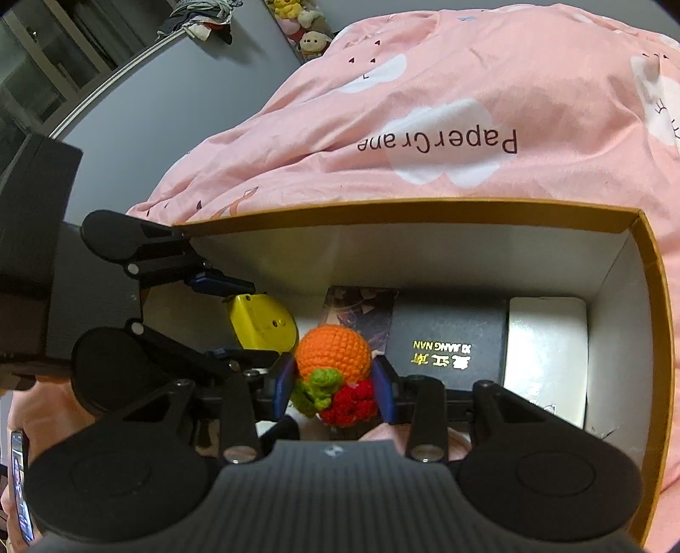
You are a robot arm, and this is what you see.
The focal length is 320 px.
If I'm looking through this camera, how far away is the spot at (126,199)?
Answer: 106.9 cm
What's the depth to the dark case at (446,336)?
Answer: 18.1 cm
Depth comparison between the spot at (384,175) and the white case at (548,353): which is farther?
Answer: the spot at (384,175)
